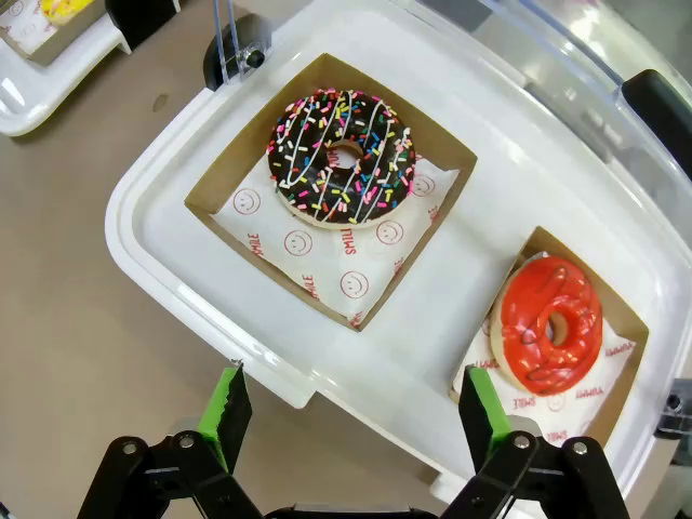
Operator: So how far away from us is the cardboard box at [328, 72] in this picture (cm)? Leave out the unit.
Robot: 24.7
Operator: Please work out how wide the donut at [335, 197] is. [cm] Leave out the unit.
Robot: 8.8
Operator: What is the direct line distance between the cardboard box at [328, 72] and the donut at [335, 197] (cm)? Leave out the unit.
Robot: 9.9
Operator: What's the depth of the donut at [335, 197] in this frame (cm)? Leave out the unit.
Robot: 21.8
